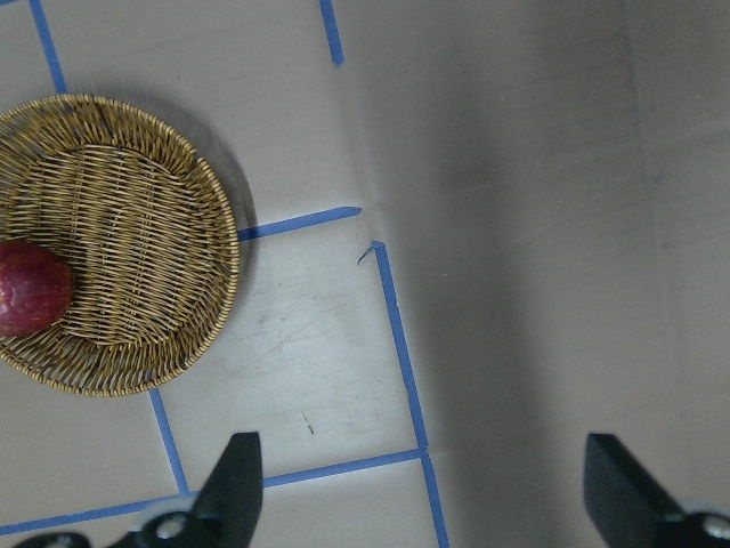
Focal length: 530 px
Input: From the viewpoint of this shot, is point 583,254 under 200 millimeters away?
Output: no
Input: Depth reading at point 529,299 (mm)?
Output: 470 millimeters
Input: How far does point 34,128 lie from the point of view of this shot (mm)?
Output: 434 millimeters
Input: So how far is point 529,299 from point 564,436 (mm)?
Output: 134 millimeters
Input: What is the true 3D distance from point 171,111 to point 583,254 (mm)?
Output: 376 millimeters
